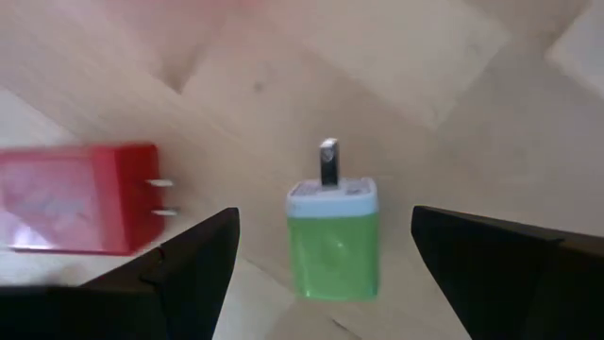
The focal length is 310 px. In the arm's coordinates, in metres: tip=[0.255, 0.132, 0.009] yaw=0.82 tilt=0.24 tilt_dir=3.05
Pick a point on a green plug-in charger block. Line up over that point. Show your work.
Green plug-in charger block: at (332, 239)
Spot straight below the gripper: (331, 222)
Gap right in the picture ≈ 0.001 m
Gap up in the picture ≈ -0.004 m
Picture right, in the arm's axes = (cos(yaw), sin(yaw)) = (cos(0.82), sin(0.82)) = (0.682, 0.731)
Picture up, in the arm's axes = (-sin(yaw), cos(yaw)) = (-0.731, 0.682)
Move = gap right · picture right + gap up · picture up = 0.001 · (0.682, 0.731) + (-0.004) · (-0.731, 0.682) = (0.004, -0.002) m
New position = tip + move = (0.255, 0.132) + (0.004, -0.002) = (0.259, 0.130) m
Length of the move = √(0.004² + (-0.002)²) = 0.004 m
Lined up before moving (within 0.02 m)? 0.004 < 0.02, so yes
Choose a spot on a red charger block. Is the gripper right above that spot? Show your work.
Red charger block: at (76, 212)
Spot straight below the gripper: (331, 222)
Gap right in the picture ≈ -0.098 m
Gap up in the picture ≈ 0.000 m
Picture right, in the arm's axes = (cos(yaw), sin(yaw)) = (cos(0.82), sin(0.82)) = (0.682, 0.731)
Picture up, in the arm's axes = (-sin(yaw), cos(yaw)) = (-0.731, 0.682)
Move = gap right · picture right + gap up · picture up = -0.098 · (0.682, 0.731) + 0.000 · (-0.731, 0.682) = (-0.067, -0.072) m
New position = tip + move = (0.255, 0.132) + (-0.067, -0.072) = (0.188, 0.060) m
Length of the move = √((-0.067)² + (-0.072)²) = 0.098 m
Lined up (within 0.02 m)? 0.098 ≥ 0.02, so no
